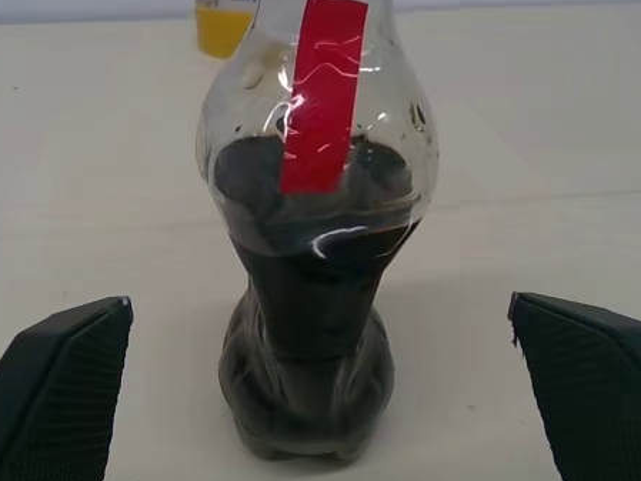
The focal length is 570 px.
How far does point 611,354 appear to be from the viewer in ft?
0.25

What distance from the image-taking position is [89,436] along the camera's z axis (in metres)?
0.08

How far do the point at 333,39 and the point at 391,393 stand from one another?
11.8cm

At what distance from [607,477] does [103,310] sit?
0.08m

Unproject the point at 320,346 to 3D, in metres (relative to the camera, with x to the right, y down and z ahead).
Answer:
(0.000, 0.027, 0.145)

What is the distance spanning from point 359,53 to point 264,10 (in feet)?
0.07

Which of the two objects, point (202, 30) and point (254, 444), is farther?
point (202, 30)

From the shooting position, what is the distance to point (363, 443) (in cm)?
17.8

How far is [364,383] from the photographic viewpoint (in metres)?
0.17

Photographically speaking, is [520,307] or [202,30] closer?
[520,307]

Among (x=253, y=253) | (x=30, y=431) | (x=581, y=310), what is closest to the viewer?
(x=30, y=431)

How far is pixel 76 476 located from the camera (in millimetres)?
71

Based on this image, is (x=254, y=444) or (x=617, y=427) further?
(x=254, y=444)

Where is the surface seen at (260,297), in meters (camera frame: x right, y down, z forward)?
(-0.015, 0.014, 0.138)

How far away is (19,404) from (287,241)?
0.07 meters

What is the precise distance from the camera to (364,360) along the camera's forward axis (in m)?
0.17

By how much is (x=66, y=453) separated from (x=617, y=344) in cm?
7.4

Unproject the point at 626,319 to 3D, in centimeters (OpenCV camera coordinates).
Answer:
(4.4, 1.1, 8.3)

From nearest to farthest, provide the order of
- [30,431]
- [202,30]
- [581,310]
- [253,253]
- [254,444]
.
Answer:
1. [30,431]
2. [581,310]
3. [253,253]
4. [254,444]
5. [202,30]

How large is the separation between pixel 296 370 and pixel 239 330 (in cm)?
3.3

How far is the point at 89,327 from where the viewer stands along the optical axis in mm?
80

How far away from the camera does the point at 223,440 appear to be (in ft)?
0.62

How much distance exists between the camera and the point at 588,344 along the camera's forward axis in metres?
0.08
